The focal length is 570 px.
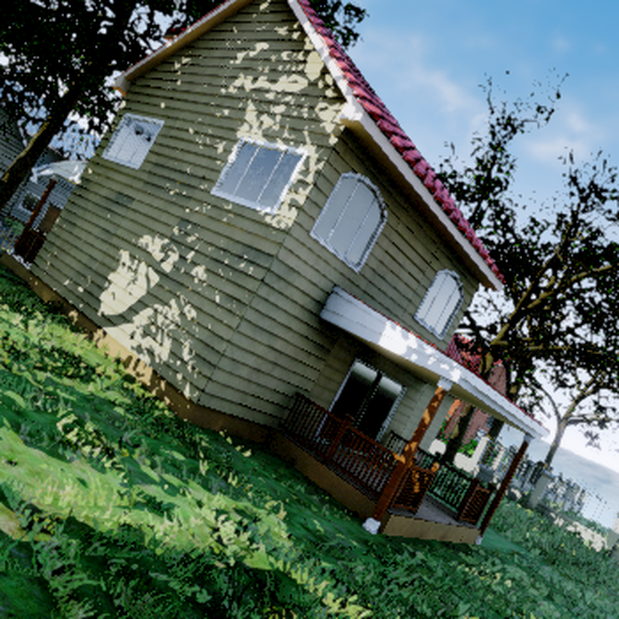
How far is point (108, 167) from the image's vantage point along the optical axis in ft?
47.1

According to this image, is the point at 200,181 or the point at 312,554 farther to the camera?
the point at 200,181

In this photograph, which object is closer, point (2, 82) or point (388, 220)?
point (388, 220)

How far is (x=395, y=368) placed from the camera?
1494cm

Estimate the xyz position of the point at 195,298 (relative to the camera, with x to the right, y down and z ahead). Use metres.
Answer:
(-2.29, -0.24, 10.97)

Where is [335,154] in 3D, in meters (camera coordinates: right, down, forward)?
(0.43, -2.87, 10.45)

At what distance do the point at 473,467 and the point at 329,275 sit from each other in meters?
23.3

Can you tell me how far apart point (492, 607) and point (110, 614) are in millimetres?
7601

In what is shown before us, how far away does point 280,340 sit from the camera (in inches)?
440

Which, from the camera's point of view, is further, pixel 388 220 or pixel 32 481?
pixel 388 220

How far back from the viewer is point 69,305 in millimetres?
13244

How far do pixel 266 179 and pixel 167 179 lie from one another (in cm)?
303

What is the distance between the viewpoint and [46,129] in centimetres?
1957

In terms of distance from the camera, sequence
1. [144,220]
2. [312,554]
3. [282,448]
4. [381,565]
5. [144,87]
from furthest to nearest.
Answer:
[144,87]
[144,220]
[282,448]
[381,565]
[312,554]

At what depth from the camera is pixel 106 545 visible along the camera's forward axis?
15.2 feet

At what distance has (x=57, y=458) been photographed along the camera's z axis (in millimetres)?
5633

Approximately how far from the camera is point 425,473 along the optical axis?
11.1m

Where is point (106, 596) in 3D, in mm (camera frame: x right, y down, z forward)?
(-1464, 2051, 4009)

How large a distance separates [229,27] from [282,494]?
10908 mm

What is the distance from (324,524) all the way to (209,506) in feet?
9.82

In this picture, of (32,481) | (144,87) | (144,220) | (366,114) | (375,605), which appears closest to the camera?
(32,481)

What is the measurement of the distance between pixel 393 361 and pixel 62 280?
852cm

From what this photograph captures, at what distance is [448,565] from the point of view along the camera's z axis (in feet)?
35.5
